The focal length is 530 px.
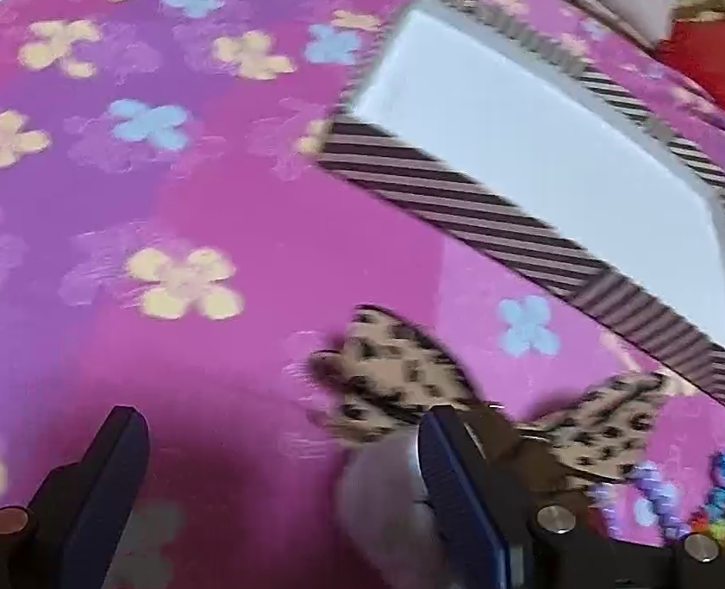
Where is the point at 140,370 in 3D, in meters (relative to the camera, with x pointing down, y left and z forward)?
(0.027, 0.077, 0.173)

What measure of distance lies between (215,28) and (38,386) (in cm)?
23.7

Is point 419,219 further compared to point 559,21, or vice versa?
point 559,21

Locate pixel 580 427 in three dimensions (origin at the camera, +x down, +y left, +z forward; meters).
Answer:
(0.052, -0.087, 0.192)

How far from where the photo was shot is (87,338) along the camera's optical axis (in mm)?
170

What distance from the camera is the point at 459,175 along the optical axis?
0.754 ft

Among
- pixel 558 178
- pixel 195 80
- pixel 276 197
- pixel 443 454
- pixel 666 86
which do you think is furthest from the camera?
pixel 666 86

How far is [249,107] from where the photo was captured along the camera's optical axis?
10.28 inches

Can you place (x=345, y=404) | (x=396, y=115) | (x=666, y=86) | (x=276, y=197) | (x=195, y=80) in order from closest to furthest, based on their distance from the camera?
(x=345, y=404)
(x=276, y=197)
(x=195, y=80)
(x=396, y=115)
(x=666, y=86)

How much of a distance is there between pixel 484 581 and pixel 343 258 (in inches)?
6.69

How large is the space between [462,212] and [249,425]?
13.8 centimetres

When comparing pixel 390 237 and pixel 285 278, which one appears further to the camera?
pixel 390 237

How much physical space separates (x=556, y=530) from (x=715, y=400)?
0.962ft

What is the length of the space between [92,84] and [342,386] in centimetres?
19.6

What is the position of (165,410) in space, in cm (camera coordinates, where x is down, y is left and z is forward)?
(4.0, 6.6, 16.9)

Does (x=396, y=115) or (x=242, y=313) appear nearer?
(x=242, y=313)

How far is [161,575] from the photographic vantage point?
141mm

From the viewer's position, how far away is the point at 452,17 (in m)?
0.38

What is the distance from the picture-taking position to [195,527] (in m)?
0.15

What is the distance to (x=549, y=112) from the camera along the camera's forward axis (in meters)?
0.37

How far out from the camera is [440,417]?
0.367 ft

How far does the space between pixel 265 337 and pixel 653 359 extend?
0.23 m

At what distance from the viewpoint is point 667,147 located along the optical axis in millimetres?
398
